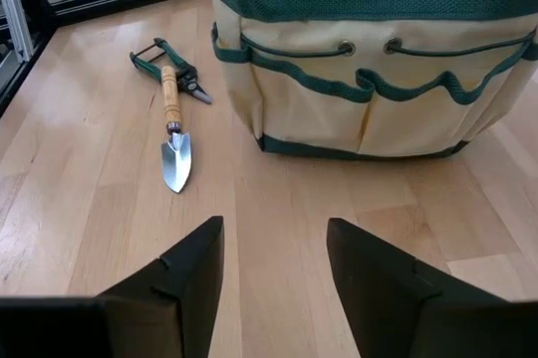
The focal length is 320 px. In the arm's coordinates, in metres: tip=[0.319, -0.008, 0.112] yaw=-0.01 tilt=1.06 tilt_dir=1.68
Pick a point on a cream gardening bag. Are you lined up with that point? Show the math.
Cream gardening bag: at (367, 79)
Where the gripper would land if lowered vertically: (309, 329)
Gap right in the image ≈ 0.053 m
Gap up in the image ≈ 0.108 m
Image right, in the arm's axes = (cos(yaw), sin(yaw)) = (cos(-0.01), sin(-0.01)) = (1.000, -0.010)
Image up, in the arm's axes = (-sin(yaw), cos(yaw)) = (0.010, 1.000)
Move = gap right × image right + gap up × image up = 0.053 × (1.000, -0.010) + 0.108 × (0.010, 1.000) = (0.054, 0.107) m
New position = tip + move = (0.319, -0.008) + (0.054, 0.107) = (0.373, 0.099) m
Distance to move = √(0.054² + 0.107²) = 0.120 m
Lined up (within 0.02 m)? 0.120 ≥ 0.02, so no
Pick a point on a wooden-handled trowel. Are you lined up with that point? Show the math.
Wooden-handled trowel: at (176, 145)
Where the gripper would land if lowered vertically: (309, 329)
Gap right in the image ≈ -0.111 m
Gap up in the image ≈ 0.175 m
Image right, in the arm's axes = (cos(yaw), sin(yaw)) = (cos(-0.01), sin(-0.01)) = (1.000, -0.010)
Image up, in the arm's axes = (-sin(yaw), cos(yaw)) = (0.010, 1.000)
Move = gap right × image right + gap up × image up = -0.111 × (1.000, -0.010) + 0.175 × (0.010, 1.000) = (-0.109, 0.176) m
New position = tip + move = (0.319, -0.008) + (-0.109, 0.176) = (0.210, 0.168) m
Distance to move = √((-0.109)² + 0.176²) = 0.207 m
Lined up (within 0.02 m)? 0.207 ≥ 0.02, so no
